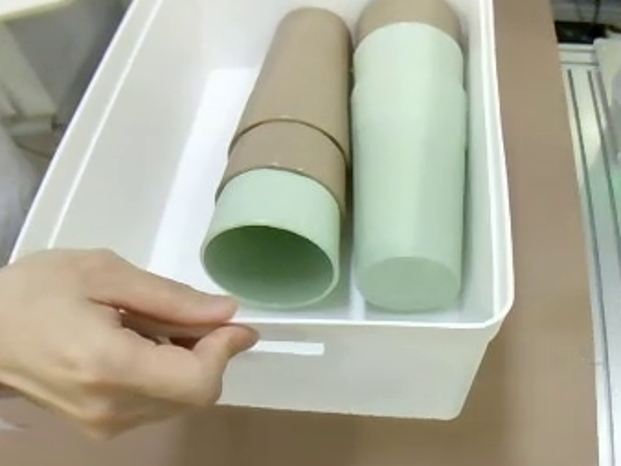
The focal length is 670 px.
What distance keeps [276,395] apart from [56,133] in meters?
2.07

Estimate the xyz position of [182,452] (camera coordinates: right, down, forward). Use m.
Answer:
(-0.111, 0.186, 0.542)

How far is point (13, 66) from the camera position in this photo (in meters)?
2.05

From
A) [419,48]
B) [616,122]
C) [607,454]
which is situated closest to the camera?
[419,48]

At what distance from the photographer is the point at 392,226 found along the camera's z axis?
378 millimetres

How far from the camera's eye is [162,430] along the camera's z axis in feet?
1.83

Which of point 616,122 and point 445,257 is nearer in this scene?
point 445,257

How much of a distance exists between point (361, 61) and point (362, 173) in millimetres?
106

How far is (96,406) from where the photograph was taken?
279mm

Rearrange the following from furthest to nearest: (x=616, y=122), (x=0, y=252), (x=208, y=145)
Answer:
(x=616, y=122), (x=0, y=252), (x=208, y=145)

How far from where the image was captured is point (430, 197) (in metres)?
0.39

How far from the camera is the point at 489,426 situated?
0.51 m

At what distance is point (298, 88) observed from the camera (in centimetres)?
44.5

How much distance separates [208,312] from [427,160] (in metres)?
0.17

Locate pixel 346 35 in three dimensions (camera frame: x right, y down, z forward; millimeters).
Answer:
(28, -159, 520)

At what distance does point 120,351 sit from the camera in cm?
26.5

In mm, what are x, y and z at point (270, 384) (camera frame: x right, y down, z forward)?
(-23, 87, 376)

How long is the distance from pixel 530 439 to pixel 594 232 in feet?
1.18

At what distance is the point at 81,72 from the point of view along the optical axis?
2326 millimetres

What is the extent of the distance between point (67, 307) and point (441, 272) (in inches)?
8.08

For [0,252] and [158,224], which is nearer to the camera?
[158,224]
